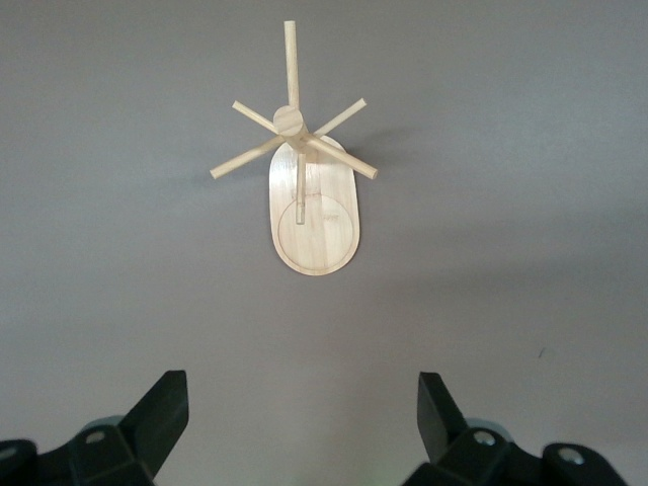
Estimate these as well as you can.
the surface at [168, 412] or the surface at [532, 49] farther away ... surface at [532, 49]
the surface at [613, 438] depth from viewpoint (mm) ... 663
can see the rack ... Y.
